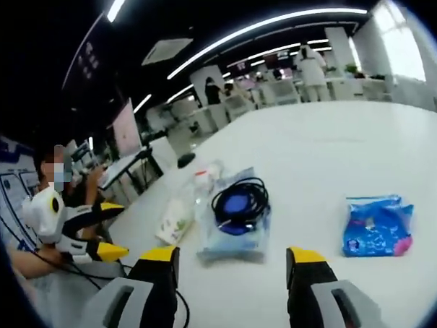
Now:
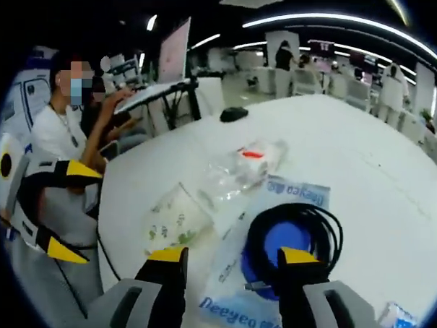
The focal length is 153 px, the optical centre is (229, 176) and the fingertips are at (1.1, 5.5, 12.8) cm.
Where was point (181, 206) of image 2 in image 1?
[174, 208]
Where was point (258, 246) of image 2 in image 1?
[221, 214]
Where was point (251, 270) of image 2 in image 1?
[223, 226]
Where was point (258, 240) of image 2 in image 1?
[220, 211]
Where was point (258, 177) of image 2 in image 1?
[210, 185]
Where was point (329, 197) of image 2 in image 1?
[254, 171]
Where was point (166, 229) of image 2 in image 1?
[169, 221]
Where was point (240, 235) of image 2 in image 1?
[210, 213]
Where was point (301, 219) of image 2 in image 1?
[243, 191]
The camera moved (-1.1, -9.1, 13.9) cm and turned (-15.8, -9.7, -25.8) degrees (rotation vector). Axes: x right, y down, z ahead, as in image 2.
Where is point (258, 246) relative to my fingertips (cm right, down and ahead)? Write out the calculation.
Same point in image 1: (221, 214)
Lens distortion: too large to triangulate
Depth ≈ 15.2 cm
Right of the camera ≈ 3.1 cm
Down from the camera ≈ 7.6 cm
From the fingertips = (right, down, depth) - fingertips = (3.1, 7.6, 15.2) - (1.1, 5.5, 12.8) = (2.0, 2.1, 2.4) cm
Between the fingers? no
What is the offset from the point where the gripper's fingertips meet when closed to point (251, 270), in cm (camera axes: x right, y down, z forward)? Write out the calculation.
Same point in image 1: (223, 226)
Lens distortion: too large to triangulate
Depth ≈ 14.0 cm
Right of the camera ≈ 2.3 cm
Down from the camera ≈ 10.0 cm
From the fingertips = (right, down, depth) - fingertips = (2.3, 10.0, 14.0) - (1.1, 5.5, 12.8) = (1.2, 4.5, 1.2) cm
Between the fingers? no
